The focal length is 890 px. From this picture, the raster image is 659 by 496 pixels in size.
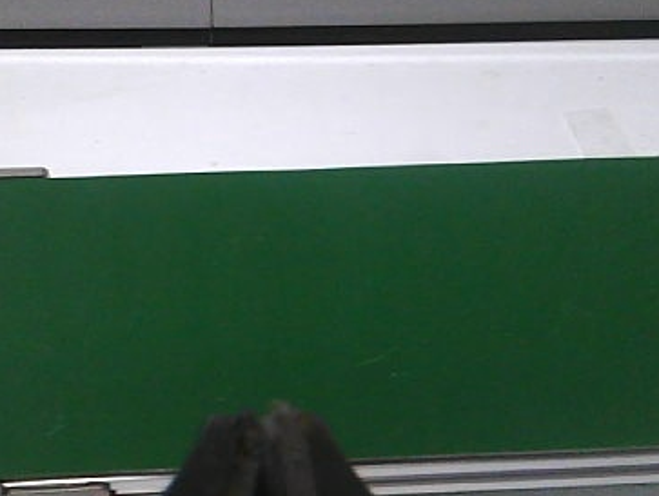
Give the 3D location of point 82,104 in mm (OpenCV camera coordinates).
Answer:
(-149, -87, 531)

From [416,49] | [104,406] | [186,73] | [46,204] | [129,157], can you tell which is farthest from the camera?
[416,49]

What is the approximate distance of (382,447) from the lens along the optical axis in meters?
0.304

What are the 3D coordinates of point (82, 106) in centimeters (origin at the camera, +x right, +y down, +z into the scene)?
(-14.9, -8.5, 52.9)

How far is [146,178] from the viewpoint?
39.1 centimetres

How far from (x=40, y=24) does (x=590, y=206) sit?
0.362 m

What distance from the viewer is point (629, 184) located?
1.350 feet

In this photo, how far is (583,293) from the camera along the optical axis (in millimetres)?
363

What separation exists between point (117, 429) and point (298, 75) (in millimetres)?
323

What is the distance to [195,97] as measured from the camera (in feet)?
1.788

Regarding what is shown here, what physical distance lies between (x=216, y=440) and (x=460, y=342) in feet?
0.830

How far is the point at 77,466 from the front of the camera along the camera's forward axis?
11.37 inches

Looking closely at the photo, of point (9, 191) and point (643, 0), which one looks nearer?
point (9, 191)

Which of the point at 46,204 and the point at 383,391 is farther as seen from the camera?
the point at 46,204

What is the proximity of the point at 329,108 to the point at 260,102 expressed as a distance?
0.139ft

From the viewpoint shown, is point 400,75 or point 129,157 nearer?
point 129,157

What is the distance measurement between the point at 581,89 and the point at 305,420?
51.7 centimetres

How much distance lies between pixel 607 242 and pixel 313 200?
124 mm

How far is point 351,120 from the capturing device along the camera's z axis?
0.540 metres

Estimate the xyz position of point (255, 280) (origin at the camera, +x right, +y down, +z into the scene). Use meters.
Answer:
(-0.030, 0.013, 0.355)

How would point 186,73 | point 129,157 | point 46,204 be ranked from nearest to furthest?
point 46,204 → point 129,157 → point 186,73

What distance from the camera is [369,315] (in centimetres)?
34.6

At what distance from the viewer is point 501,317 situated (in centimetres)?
35.0
